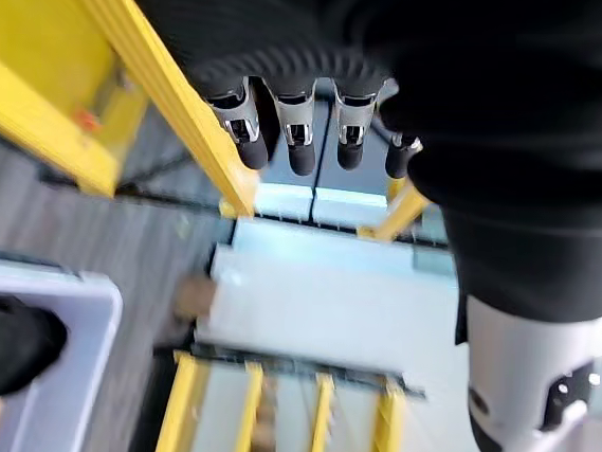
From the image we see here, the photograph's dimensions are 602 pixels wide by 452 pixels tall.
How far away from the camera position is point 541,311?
0.192 ft

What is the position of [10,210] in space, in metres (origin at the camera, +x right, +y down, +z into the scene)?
(-0.723, -0.038, 0.870)

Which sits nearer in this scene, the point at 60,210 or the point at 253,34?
the point at 253,34

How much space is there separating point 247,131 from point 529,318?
129mm

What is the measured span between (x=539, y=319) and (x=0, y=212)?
1107mm

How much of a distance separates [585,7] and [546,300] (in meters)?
0.04

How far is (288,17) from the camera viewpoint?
0.215ft

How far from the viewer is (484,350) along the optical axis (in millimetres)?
71

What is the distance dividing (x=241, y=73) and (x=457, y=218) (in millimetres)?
69

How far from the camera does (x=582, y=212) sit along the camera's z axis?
4.6 centimetres

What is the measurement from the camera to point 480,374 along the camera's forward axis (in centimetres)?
7.4

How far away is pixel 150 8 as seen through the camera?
0.250ft

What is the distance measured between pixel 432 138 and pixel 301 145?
0.398 ft

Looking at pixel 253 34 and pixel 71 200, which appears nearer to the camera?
pixel 253 34

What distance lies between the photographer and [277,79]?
0.302ft

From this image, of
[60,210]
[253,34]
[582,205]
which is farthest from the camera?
[60,210]

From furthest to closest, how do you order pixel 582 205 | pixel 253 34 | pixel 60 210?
pixel 60 210 → pixel 253 34 → pixel 582 205

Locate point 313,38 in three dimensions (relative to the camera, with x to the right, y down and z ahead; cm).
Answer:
(0.3, -3.7, 6.8)

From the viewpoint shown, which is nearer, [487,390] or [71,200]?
[487,390]

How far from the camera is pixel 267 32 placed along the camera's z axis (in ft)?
0.23

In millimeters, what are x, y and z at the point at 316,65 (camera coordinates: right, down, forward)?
(4, -36, 77)

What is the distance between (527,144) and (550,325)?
0.04 meters

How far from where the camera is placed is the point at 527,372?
6.5 cm
